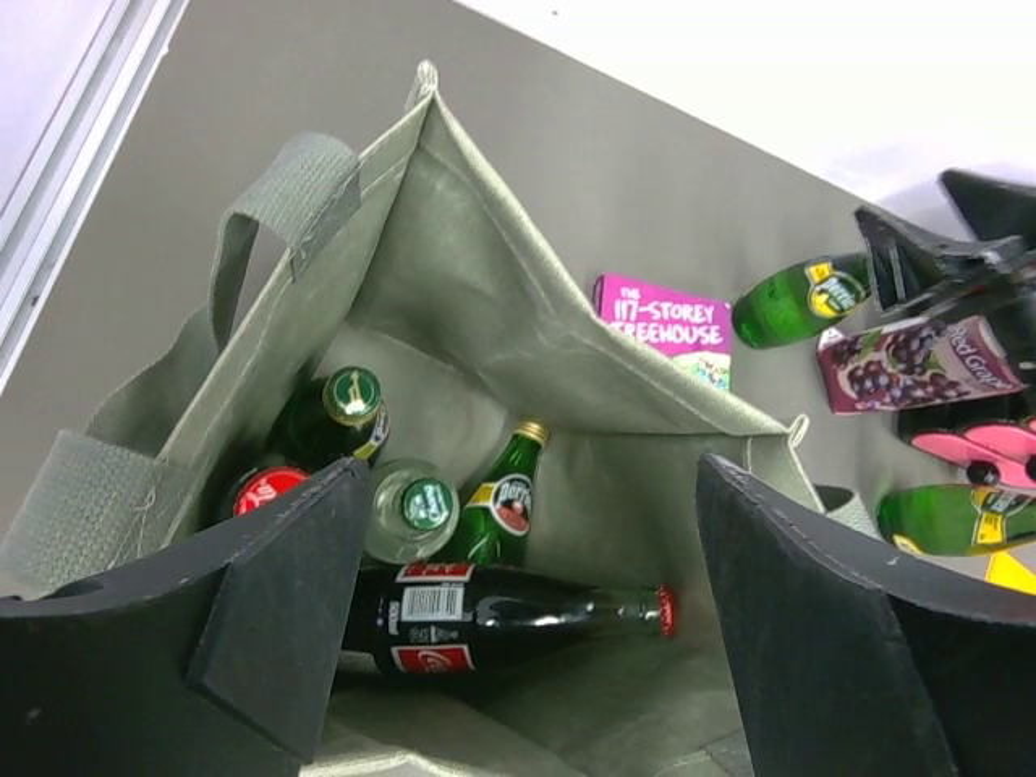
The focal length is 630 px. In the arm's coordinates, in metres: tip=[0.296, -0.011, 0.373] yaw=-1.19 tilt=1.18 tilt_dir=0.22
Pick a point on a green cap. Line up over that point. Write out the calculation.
Green cap: pixel (413, 505)
Going straight down, the gripper lands at: (391, 526)
Offset right in the image ≈ 0.007 m
Offset up in the image ≈ 0.009 m
Image right, in the arm's axes = (cos(yaw), sin(yaw)) = (cos(-1.19), sin(-1.19)) = (0.372, -0.928)
Image up, in the arm's axes = (-sin(yaw), cos(yaw)) = (0.928, 0.372)
Move = offset right × image right + offset up × image up = 0.007 × (0.372, -0.928) + 0.009 × (0.928, 0.372) = (0.011, -0.003) m
New position = tip + move = (0.296, -0.011) + (0.011, -0.003) = (0.307, -0.014) m
Distance to move = √(0.011² + (-0.003)²) = 0.011 m
Lined up before the move (within 0.02 m)? 0.011 < 0.02, so yes
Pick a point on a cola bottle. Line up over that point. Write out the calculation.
Cola bottle: pixel (488, 622)
Going straight down, the gripper lands at: (391, 526)
Offset right in the image ≈ 0.057 m
Offset up in the image ≈ -0.052 m
Image right, in the arm's axes = (cos(yaw), sin(yaw)) = (cos(-1.19), sin(-1.19)) = (0.372, -0.928)
Image up, in the arm's axes = (-sin(yaw), cos(yaw)) = (0.928, 0.372)
Move = offset right × image right + offset up × image up = 0.057 × (0.372, -0.928) + (-0.052) × (0.928, 0.372) = (-0.027, -0.072) m
New position = tip + move = (0.296, -0.011) + (-0.027, -0.072) = (0.269, -0.083) m
Distance to move = √((-0.027)² + (-0.072)²) = 0.077 m
Lined up before the move (within 0.02 m)? 0.077 ≥ 0.02, so no
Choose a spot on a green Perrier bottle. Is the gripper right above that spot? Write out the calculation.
Green Perrier bottle: pixel (499, 505)
Going straight down, the gripper lands at: (391, 526)
Offset right in the image ≈ 0.087 m
Offset up in the image ≈ 0.021 m
Image right, in the arm's axes = (cos(yaw), sin(yaw)) = (cos(-1.19), sin(-1.19)) = (0.372, -0.928)
Image up, in the arm's axes = (-sin(yaw), cos(yaw)) = (0.928, 0.372)
Move = offset right × image right + offset up × image up = 0.087 × (0.372, -0.928) + 0.021 × (0.928, 0.372) = (0.052, -0.073) m
New position = tip + move = (0.296, -0.011) + (0.052, -0.073) = (0.348, -0.084) m
Distance to move = √(0.052² + (-0.073)²) = 0.090 m
Lined up (within 0.02 m)? 0.090 ≥ 0.02, so no
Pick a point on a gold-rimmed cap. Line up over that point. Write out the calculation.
Gold-rimmed cap: pixel (343, 413)
Going straight down, the gripper lands at: (391, 526)
Offset right in the image ≈ -0.033 m
Offset up in the image ≈ 0.050 m
Image right, in the arm's axes = (cos(yaw), sin(yaw)) = (cos(-1.19), sin(-1.19)) = (0.372, -0.928)
Image up, in the arm's axes = (-sin(yaw), cos(yaw)) = (0.928, 0.372)
Move = offset right × image right + offset up × image up = -0.033 × (0.372, -0.928) + 0.050 × (0.928, 0.372) = (0.034, 0.049) m
New position = tip + move = (0.296, -0.011) + (0.034, 0.049) = (0.330, 0.038) m
Distance to move = √(0.034² + 0.049²) = 0.060 m
Lined up before the move (within 0.02 m)? 0.060 ≥ 0.02, so no
